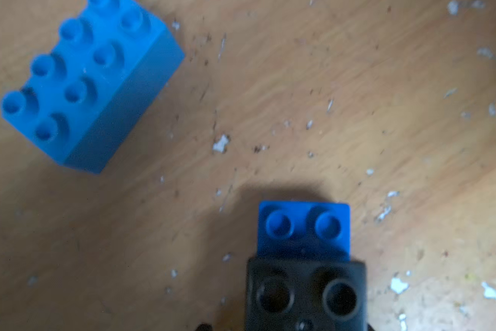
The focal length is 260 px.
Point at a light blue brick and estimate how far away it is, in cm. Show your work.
Position in the image: (90, 77)
Opposite edges: (40, 149), (149, 12)
Span in the image = √((149 − 40)² + (149 − 12)²) = 175 px
Actual span ≈ 5.9 cm
Depth = focal length × actual span ÷ span in the image = 260 × 5.9 ÷ 175 = 8.8 cm
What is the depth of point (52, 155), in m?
0.089
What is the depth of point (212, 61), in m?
0.111
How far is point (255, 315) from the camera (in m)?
0.075
